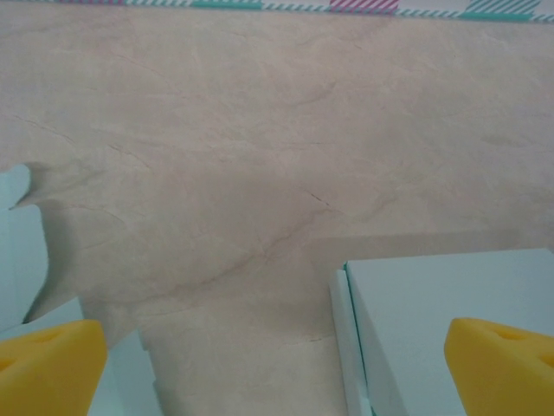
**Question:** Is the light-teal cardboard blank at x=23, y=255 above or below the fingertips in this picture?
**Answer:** above

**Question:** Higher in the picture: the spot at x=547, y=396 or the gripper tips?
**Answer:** the gripper tips

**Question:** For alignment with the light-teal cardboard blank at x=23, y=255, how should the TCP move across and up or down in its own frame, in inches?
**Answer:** left: 7.4; down: 2.8

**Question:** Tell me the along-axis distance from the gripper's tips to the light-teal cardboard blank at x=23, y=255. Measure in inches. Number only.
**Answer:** 5.8

